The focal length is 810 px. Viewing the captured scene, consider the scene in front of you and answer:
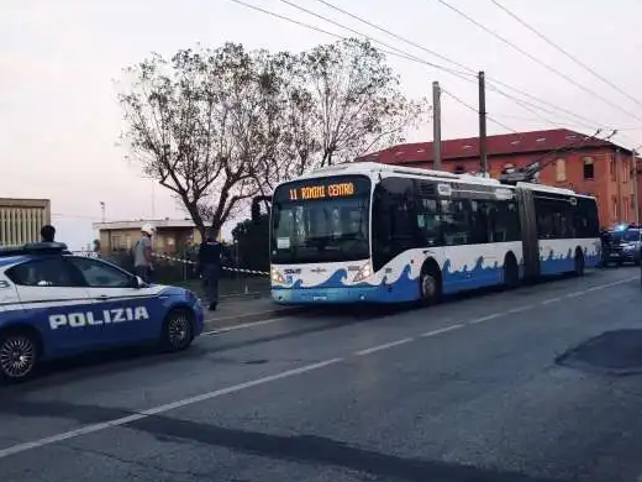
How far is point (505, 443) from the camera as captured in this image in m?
6.66

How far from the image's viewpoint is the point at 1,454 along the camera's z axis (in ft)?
22.1

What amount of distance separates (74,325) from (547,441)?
22.2 feet

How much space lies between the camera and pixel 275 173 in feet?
110

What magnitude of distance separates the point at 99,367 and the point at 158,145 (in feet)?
73.2

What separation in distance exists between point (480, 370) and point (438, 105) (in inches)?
812

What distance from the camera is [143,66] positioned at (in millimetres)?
32189

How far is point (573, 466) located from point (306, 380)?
4.27 m

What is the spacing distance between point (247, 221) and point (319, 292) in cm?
1801

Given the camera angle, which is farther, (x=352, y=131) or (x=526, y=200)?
(x=352, y=131)

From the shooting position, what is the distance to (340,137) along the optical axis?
33.3 m

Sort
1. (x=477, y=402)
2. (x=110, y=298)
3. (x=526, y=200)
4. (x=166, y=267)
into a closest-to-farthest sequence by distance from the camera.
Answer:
(x=477, y=402)
(x=110, y=298)
(x=526, y=200)
(x=166, y=267)

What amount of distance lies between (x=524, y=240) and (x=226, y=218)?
48.9 feet

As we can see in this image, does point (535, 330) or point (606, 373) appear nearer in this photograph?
point (606, 373)

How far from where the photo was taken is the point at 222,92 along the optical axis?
1273 inches

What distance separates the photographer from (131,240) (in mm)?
66877

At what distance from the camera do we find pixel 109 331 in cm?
1150

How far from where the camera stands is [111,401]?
8.89m

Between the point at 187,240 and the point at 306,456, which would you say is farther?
the point at 187,240

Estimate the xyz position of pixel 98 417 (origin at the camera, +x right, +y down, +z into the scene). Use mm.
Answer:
(-2172, 1719, 8065)

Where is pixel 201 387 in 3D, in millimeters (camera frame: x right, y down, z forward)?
(-1376, 1695, 9494)

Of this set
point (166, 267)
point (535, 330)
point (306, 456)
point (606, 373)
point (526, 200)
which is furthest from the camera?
point (166, 267)

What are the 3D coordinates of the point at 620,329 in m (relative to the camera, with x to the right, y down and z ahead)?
(5.14, 1.52, 13.66)
